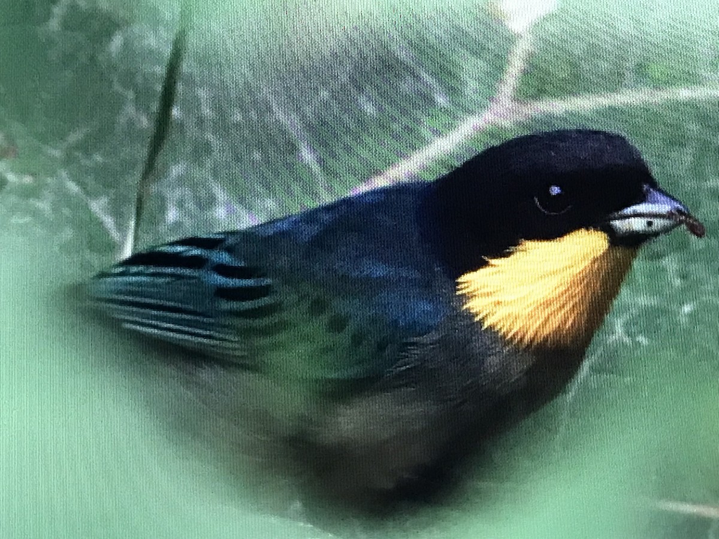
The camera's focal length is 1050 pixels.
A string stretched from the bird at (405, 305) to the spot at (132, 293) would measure 4.0cm.
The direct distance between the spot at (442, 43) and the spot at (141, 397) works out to 7.0cm.
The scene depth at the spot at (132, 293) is 15.1cm.
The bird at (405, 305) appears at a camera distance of 14.8cm.
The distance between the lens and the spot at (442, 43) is 15.9cm.
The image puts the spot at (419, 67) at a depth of 15.9cm.
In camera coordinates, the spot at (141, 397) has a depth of 15.1cm.
